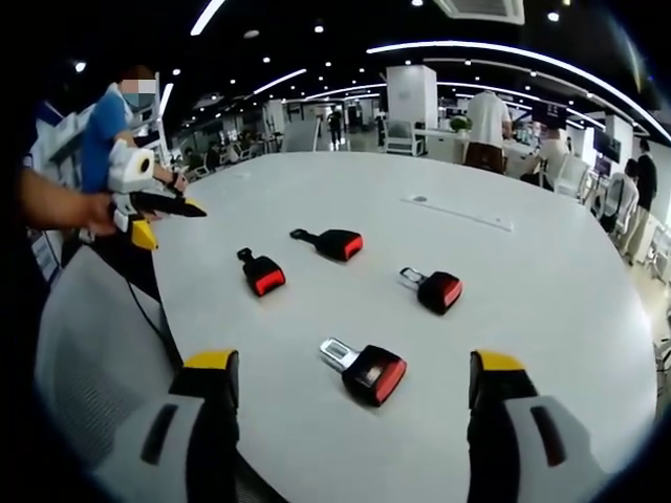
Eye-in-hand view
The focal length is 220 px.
Give me the depth of the spot at <320, 153>. In feet, please. Estimated at 4.4 feet.
Between the spot at <175, 266> and the spot at <522, 169>, how far is it? In feet, please. My estimate is 10.2 feet.
Between the spot at <513, 283> and the spot at <522, 169>, how much farther out is the latter? In feet, please. It's 5.2 feet farther away.
